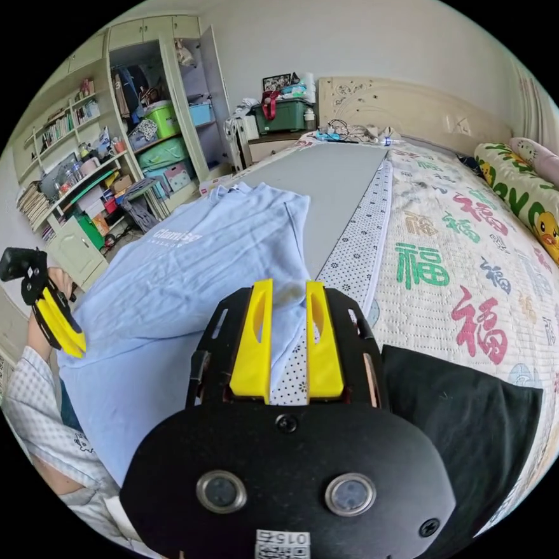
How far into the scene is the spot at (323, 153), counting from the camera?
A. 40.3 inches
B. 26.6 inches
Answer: A.
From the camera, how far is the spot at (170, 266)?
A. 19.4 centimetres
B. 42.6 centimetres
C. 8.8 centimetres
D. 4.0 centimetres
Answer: B.
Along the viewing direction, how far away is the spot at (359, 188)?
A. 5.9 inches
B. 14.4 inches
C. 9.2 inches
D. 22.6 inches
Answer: D.
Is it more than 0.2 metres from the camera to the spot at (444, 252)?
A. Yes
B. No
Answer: A.
